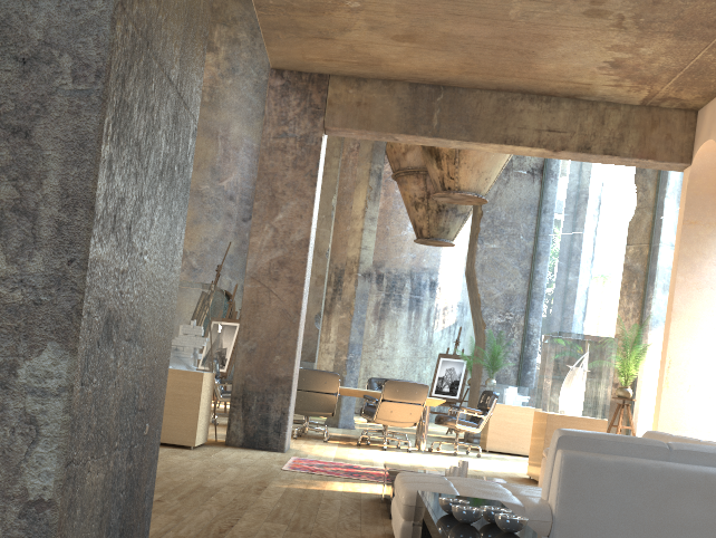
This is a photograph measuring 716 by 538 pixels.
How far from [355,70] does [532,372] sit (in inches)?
680

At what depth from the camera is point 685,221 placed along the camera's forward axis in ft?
33.0

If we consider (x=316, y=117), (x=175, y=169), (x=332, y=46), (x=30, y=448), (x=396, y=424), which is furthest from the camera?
(x=396, y=424)

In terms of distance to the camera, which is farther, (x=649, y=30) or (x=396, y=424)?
(x=396, y=424)

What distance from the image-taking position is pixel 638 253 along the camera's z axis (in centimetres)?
1433

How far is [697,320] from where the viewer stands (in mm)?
9960

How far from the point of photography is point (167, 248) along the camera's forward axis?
10.2 ft

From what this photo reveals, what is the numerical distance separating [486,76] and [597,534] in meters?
6.10

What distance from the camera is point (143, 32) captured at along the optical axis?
101 inches

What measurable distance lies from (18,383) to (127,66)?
817mm

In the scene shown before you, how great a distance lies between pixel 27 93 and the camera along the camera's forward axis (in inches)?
89.6

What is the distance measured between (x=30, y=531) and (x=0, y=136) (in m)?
0.91

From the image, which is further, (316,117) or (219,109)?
(219,109)

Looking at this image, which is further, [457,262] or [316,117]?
[457,262]

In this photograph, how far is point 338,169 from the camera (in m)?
17.2

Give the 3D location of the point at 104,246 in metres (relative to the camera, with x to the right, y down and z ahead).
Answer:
(-0.62, -0.06, 2.36)

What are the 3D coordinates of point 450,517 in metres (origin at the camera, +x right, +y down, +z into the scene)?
(0.34, 0.91, 3.56)

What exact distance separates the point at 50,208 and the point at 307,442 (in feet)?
31.7

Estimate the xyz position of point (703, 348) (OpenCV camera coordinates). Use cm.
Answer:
(341, 81, 993)

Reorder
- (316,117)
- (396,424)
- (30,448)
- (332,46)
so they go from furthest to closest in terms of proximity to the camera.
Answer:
1. (396,424)
2. (316,117)
3. (332,46)
4. (30,448)

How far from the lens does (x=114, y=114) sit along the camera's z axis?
2.35m

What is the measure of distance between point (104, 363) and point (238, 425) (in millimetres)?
7475

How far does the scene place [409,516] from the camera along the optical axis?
443 cm
